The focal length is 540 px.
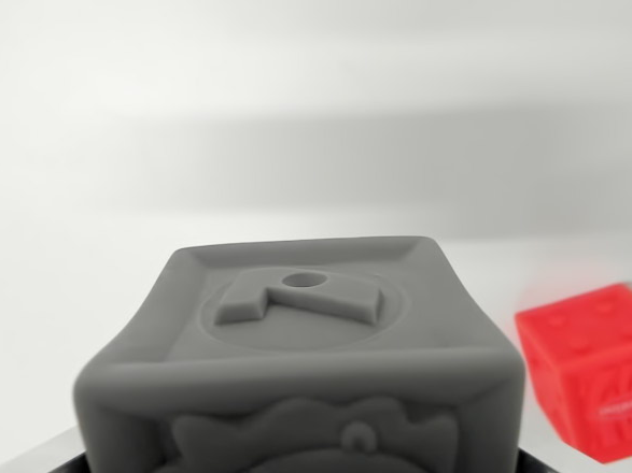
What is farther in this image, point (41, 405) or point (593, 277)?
point (41, 405)

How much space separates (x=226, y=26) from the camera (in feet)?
0.791

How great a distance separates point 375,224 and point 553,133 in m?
0.091

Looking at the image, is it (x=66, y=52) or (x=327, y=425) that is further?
(x=66, y=52)

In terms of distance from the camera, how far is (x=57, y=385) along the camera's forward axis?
11.49 inches

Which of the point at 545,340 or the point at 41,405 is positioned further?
the point at 41,405

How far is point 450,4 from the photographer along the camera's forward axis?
9.29 inches

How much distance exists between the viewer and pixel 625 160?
251mm

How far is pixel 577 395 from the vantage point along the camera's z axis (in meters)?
0.228

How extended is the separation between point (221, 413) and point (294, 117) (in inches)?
7.76

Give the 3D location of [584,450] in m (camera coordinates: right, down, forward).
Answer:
(0.116, 0.093, 0.235)

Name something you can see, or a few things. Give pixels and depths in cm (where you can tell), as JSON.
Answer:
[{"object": "red cube", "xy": [597, 368], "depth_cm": 22.3}, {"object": "pale wall", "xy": [313, 81], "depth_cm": 24.6}, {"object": "grey cube", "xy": [303, 348]}, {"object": "white tabletop", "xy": [66, 296], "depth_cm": 27.8}]

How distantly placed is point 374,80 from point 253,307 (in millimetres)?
183

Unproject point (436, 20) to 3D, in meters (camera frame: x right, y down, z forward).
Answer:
(0.052, -0.093, 0.238)

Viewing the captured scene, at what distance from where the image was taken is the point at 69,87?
0.250 m

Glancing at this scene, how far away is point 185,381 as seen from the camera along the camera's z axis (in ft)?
0.227

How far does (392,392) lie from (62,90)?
0.236m

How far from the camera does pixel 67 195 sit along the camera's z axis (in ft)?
0.865
